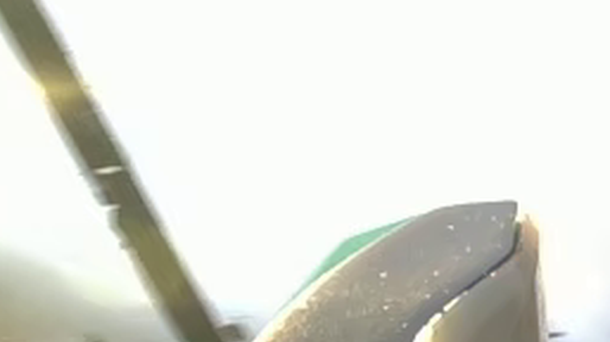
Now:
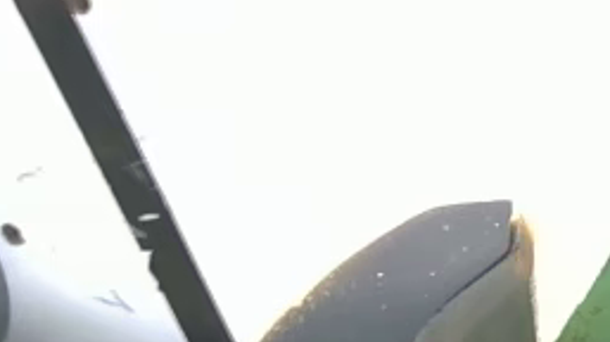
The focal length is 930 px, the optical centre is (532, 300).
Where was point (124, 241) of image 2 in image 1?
[81, 193]
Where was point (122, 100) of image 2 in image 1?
[69, 41]
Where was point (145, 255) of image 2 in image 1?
[106, 210]
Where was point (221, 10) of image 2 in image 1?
out of view
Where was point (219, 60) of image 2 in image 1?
[177, 2]
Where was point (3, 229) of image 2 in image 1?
out of view
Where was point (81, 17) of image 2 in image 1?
out of view
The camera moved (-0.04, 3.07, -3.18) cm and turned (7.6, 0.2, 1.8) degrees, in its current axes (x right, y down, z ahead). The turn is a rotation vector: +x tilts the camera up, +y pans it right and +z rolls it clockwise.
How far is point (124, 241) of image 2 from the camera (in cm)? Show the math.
Match in image 1: (81, 193)
Lens distortion: small
Without the rotation = (81, 193) rotated by (-7.6, -0.2, -1.8) degrees = (78, 331)
Parallax in y = 331 - 241 = 90 px
Pixels from centre = 331 - 300 = 31 px
Depth = (focal length * move down - pixels from centre * move ahead) / parallax = (930 * 3.07 - 31 * (-3.18)) / 90 = (2855.1 - (-98.58)) / 90 = 2953.68 / 90 = 32.8 cm
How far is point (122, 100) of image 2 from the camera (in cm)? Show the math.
Match in image 1: (69, 41)
Lens distortion: small
Without the rotation = (69, 41) rotated by (-7.6, -0.2, -1.8) degrees = (71, 184)
Parallax in y = 184 - 100 = 84 px
Pixels from centre = 184 - 300 = -116 px
Depth = (focal length * move down - pixels from centre * move ahead) / parallax = (930 * 3.07 - (-116) * (-3.18)) / 84 = (2855.1 - 368.88) / 84 = 2486.22 / 84 = 29.6 cm
